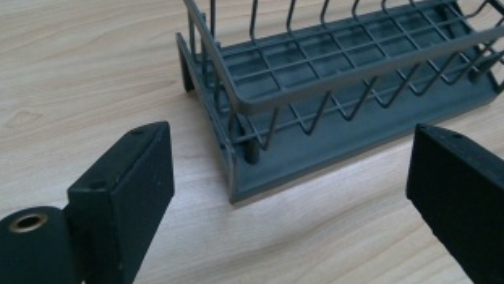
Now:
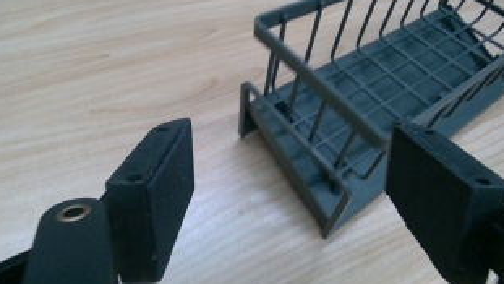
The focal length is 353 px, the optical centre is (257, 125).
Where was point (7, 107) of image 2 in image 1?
[70, 148]
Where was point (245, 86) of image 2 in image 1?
moved
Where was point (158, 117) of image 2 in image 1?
hidden
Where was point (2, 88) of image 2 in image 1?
[62, 122]
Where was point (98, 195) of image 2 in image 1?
[178, 267]
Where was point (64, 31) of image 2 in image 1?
[123, 49]
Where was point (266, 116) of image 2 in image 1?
moved
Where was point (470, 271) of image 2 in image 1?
on the gripper
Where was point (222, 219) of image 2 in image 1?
out of view
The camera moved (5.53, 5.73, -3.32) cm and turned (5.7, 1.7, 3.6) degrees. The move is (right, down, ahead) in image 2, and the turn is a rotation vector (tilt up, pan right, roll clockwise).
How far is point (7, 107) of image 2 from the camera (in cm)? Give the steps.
Match in image 1: (70, 148)
Lens distortion: small
Without the rotation = (70, 148) rotated by (-5.7, -1.7, -3.6) degrees = (57, 197)
Parallax in y = 197 - 107 = 90 px
Pixels from centre = 197 - 125 = 72 px
Depth = (focal length * move down - pixels from centre * move ahead) / parallax = (353 * 5.73 - 72 * (-3.32)) / 90 = (2022.69 - (-239.04)) / 90 = 2261.73 / 90 = 25.1 cm
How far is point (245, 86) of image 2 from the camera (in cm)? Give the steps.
Match in image 1: it moved, so can't triangulate
Depth ≈ 21.5 cm
